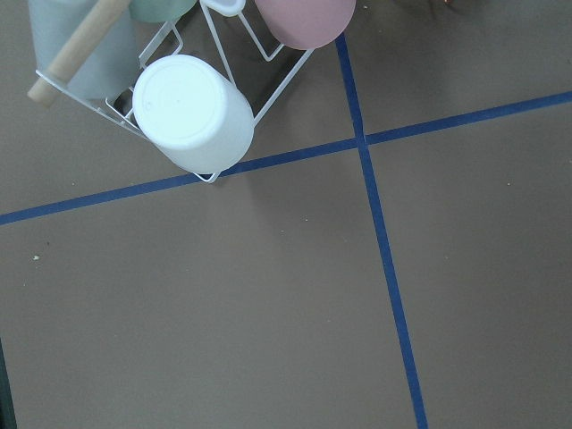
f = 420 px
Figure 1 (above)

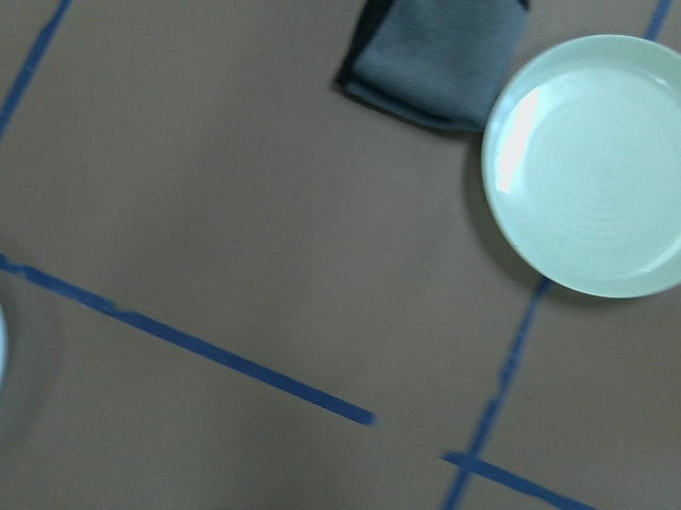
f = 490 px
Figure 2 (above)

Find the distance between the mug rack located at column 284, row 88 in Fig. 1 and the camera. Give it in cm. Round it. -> 41
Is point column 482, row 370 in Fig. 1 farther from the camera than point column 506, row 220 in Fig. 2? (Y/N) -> Y
